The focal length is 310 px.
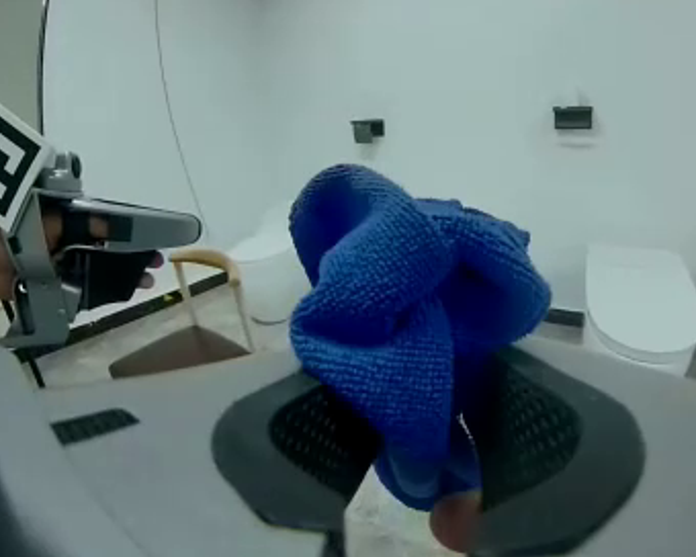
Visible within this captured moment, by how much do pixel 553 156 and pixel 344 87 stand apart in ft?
4.273

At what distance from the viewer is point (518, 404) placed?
0.081m

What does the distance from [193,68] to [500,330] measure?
2474mm

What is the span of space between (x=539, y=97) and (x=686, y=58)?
680 mm

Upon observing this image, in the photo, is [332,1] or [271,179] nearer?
[332,1]

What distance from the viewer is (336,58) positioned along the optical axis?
5.370 ft

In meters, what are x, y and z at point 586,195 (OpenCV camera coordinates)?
(1.037, -0.317, 1.064)

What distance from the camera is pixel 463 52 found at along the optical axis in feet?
3.744

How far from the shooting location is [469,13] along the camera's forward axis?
1028 millimetres

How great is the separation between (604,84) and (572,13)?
361mm

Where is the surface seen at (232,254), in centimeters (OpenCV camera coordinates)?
(-62.4, -10.8, 172.8)

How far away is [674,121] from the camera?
0.675 meters

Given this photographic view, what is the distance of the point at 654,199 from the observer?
0.870 m

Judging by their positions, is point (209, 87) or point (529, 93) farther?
point (209, 87)

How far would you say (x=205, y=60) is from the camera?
5.983 feet

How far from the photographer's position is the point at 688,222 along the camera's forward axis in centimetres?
80.0

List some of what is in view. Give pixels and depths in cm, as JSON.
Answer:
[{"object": "cloth", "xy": [404, 281], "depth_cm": 7.6}]

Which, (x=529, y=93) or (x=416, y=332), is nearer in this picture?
(x=416, y=332)
